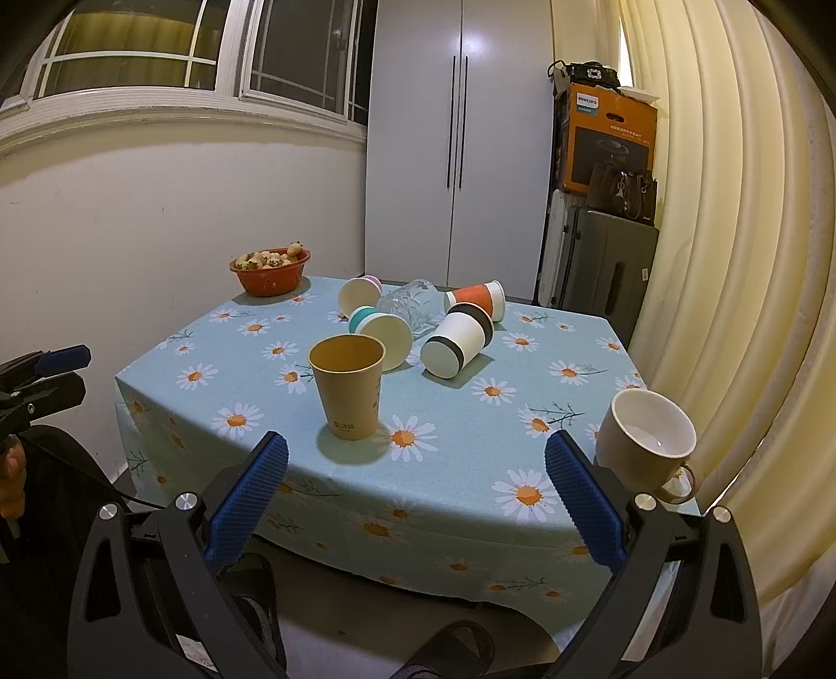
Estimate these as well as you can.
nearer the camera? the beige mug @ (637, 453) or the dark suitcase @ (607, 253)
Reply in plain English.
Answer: Of the two, the beige mug @ (637, 453) and the dark suitcase @ (607, 253), the one nearest the camera is the beige mug.
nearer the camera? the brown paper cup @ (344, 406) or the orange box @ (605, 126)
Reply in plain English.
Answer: Of the two, the brown paper cup @ (344, 406) and the orange box @ (605, 126), the one nearest the camera is the brown paper cup.
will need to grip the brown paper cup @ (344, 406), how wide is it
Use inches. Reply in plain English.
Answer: Width-wise, the brown paper cup @ (344, 406) comes in at 2.2 in.
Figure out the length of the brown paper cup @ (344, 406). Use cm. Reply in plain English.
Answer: In real life, the brown paper cup @ (344, 406) is about 10.2 cm long.
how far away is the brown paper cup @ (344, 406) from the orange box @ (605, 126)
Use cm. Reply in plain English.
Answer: The direct distance between the orange box @ (605, 126) and the brown paper cup @ (344, 406) works out to 152.0 cm.
